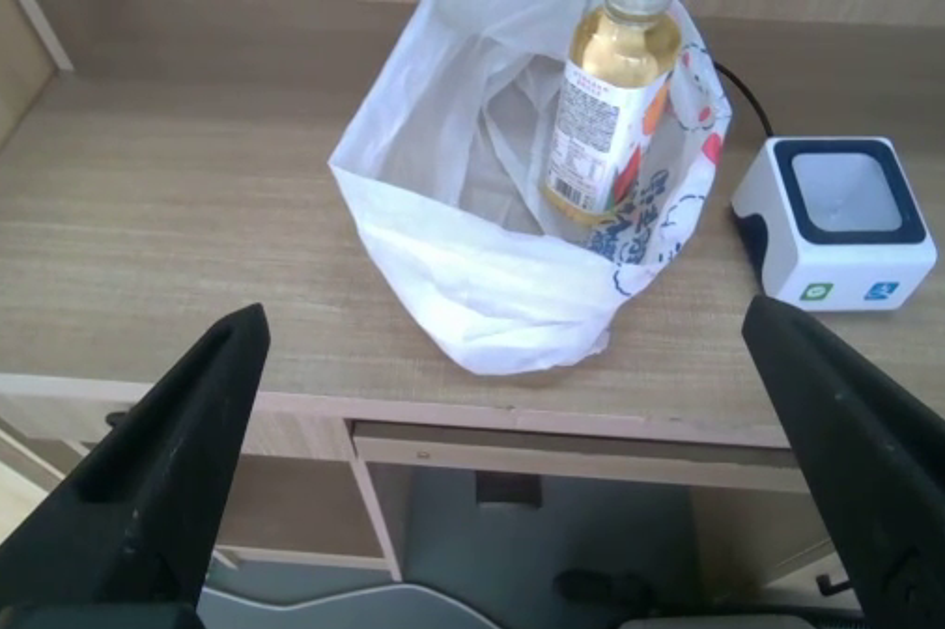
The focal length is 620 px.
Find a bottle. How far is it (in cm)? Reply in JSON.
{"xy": [626, 43], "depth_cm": 35.3}
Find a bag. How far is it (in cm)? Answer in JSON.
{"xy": [514, 280], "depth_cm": 34.9}
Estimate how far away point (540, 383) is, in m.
0.385
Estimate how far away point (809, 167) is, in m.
0.411
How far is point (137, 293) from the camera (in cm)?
42.2
